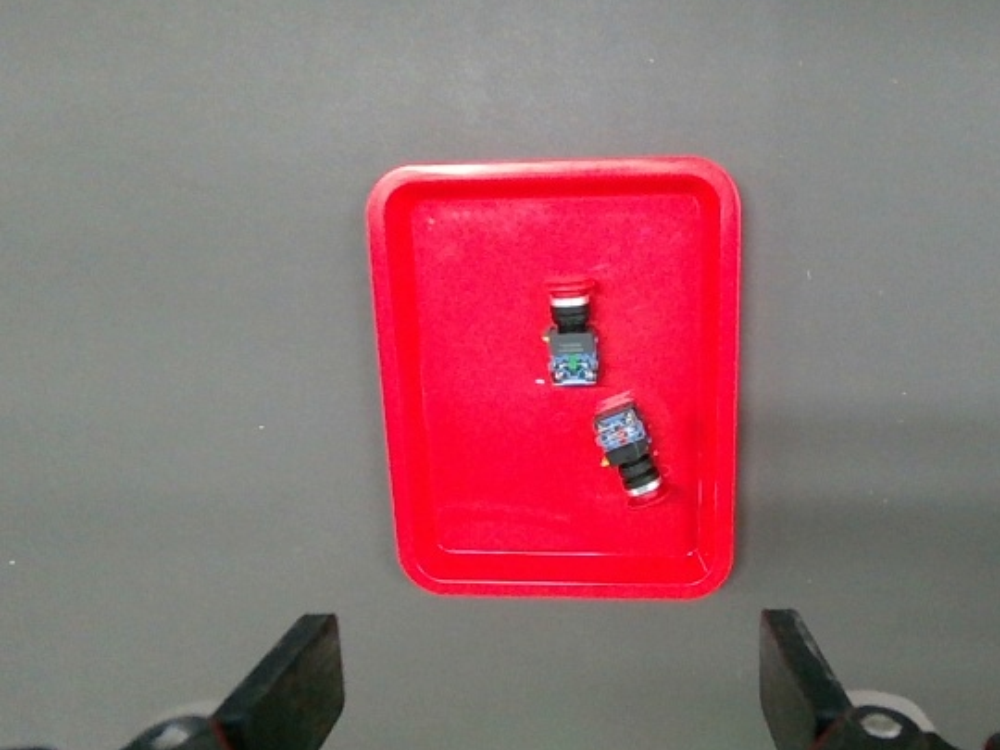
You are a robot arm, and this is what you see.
TCP to the red tray seen at x=463, y=400 along tool axis - 16 in
lateral and vertical end effector move to the red tray seen at x=463, y=400 - left: 4 in, up: 1 in
